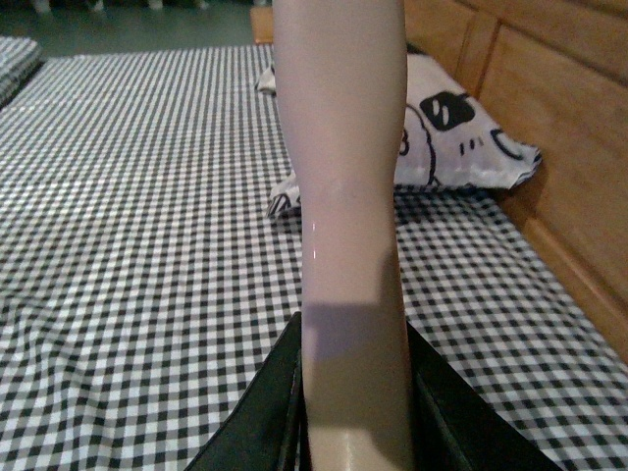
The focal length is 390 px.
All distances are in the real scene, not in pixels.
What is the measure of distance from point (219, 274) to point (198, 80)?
0.704 metres

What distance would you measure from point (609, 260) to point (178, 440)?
529 mm

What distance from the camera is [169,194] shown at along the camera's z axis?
2.230 ft

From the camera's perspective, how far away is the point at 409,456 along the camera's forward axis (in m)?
0.075

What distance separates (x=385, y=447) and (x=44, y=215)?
0.729m

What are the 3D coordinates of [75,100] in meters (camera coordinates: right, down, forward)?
(-0.587, -0.343, 0.950)

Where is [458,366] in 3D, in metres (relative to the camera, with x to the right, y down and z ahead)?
(0.165, 0.144, 0.443)

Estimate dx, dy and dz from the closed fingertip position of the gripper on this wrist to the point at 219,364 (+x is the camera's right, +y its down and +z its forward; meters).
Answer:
(-0.115, 0.119, 0.342)

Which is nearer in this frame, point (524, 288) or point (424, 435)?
point (424, 435)

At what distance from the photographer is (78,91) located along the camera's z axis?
0.986m

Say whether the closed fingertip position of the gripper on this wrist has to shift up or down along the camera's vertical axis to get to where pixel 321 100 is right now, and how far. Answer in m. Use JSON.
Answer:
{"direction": "up", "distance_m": 0.058}

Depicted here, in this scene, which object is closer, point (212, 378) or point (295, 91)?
point (295, 91)

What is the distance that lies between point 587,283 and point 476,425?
1.799 ft

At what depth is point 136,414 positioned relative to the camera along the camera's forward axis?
1.313 ft

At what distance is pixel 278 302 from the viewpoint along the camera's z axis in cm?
50.8

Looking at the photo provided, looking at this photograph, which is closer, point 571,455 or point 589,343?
point 571,455

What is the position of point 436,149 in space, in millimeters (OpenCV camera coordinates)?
(187, -139, 598)

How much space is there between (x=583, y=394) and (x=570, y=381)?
0.017 metres

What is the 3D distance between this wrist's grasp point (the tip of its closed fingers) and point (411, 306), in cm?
42.7

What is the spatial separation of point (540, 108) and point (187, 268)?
553 millimetres

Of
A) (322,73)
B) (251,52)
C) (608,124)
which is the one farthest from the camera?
(251,52)

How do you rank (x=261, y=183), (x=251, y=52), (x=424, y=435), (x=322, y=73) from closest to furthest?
(x=424, y=435), (x=322, y=73), (x=261, y=183), (x=251, y=52)

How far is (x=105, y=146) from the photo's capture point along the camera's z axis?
2.620ft

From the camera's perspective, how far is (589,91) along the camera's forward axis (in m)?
0.477

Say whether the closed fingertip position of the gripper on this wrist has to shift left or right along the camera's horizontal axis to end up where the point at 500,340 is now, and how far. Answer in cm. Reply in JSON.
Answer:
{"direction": "right", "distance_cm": 21.8}

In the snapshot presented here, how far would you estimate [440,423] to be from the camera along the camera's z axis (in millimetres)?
70

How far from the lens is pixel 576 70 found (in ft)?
1.611
